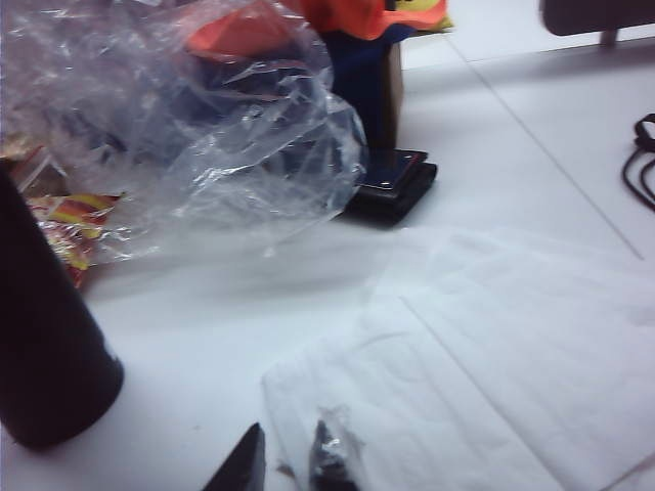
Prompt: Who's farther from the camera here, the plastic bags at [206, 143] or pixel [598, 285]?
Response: the plastic bags at [206, 143]

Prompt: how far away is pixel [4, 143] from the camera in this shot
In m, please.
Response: roughly 0.463 m

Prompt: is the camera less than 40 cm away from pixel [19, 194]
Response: yes

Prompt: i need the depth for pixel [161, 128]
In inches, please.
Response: roughly 16.0 in

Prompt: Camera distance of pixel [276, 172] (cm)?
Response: roughly 33.3 cm

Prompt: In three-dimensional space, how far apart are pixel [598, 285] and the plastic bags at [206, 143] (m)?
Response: roughly 0.275 m

